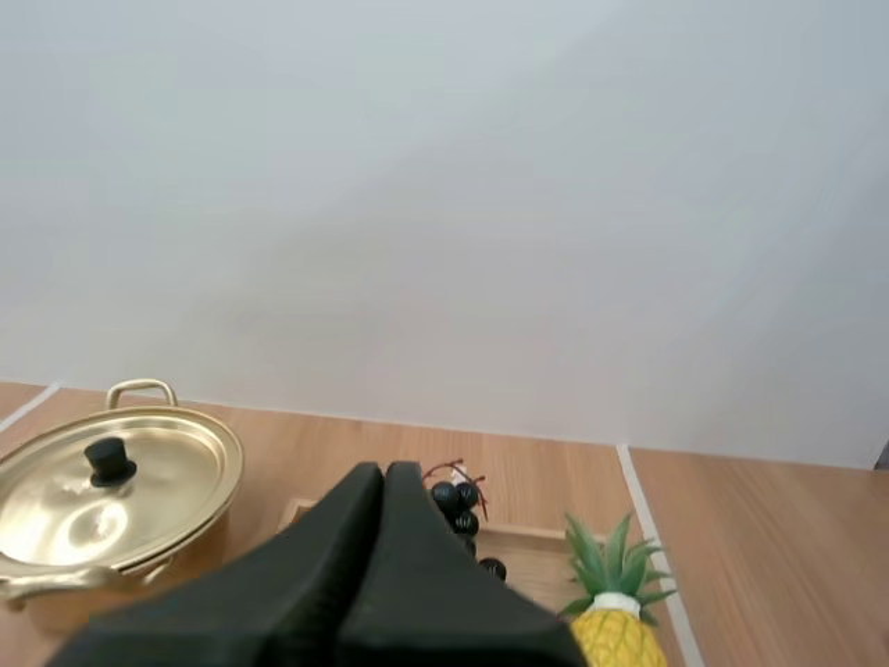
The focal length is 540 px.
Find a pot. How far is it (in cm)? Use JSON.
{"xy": [115, 499], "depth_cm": 34.4}
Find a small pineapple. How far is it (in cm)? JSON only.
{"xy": [613, 632], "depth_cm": 29.3}
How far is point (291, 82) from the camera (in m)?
0.424
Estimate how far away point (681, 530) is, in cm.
45.4
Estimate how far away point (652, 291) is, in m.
0.482
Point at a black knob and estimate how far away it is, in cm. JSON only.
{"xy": [106, 455], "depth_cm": 34.7}
